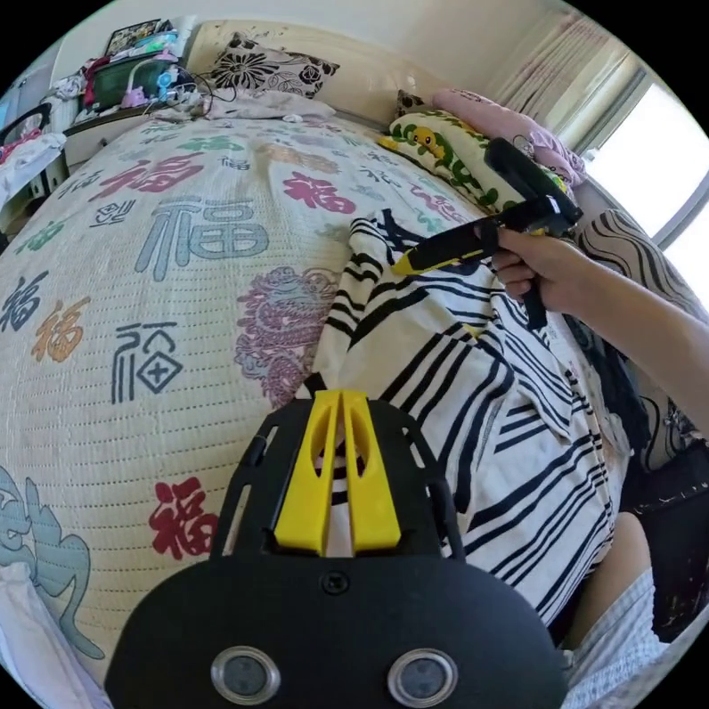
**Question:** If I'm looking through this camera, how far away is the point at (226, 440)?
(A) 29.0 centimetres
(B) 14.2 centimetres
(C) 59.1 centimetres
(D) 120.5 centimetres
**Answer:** (B) 14.2 centimetres

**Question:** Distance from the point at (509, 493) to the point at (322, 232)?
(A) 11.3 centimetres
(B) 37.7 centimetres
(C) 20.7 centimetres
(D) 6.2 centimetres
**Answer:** (B) 37.7 centimetres

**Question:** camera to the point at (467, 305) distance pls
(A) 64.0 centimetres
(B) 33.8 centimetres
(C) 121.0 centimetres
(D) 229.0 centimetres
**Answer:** (B) 33.8 centimetres

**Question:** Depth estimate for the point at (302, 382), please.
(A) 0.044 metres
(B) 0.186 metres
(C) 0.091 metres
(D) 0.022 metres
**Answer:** (B) 0.186 metres

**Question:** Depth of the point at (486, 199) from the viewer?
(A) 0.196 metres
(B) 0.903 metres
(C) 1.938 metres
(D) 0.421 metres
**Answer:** (B) 0.903 metres

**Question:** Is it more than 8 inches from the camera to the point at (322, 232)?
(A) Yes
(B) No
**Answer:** (A) Yes

